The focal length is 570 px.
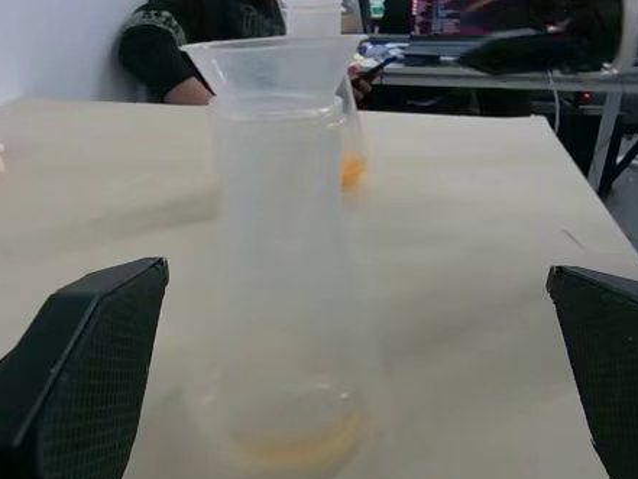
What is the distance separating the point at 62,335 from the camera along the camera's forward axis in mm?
67

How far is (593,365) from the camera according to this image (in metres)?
0.087

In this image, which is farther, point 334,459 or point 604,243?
point 604,243

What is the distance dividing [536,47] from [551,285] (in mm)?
309

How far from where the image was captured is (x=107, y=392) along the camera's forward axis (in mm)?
73

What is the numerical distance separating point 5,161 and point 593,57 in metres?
0.554

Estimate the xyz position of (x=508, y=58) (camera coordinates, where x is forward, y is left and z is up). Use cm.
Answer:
(38.2, -12.7, 12.1)

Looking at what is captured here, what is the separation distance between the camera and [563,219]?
1.473 ft

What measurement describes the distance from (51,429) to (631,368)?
7.2cm

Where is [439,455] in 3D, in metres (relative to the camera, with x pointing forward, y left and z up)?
(0.215, -0.045, -0.082)

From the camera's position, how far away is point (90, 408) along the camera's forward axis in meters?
0.068

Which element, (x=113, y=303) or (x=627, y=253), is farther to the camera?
(x=627, y=253)

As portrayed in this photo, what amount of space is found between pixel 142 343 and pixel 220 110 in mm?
107

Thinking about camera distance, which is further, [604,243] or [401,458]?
[604,243]

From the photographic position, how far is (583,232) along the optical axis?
424 mm

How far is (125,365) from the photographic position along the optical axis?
0.258 ft

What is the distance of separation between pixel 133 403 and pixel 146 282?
0.019 m

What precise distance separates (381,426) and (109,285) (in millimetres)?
174

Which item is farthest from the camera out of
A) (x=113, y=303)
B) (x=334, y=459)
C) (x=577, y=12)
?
(x=577, y=12)

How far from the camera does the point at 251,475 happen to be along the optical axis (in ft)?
0.676

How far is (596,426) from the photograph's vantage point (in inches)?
3.32

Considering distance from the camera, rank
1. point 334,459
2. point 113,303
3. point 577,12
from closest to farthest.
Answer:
point 113,303 < point 334,459 < point 577,12

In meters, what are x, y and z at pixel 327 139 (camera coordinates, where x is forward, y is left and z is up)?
(0.179, -0.003, 0.031)
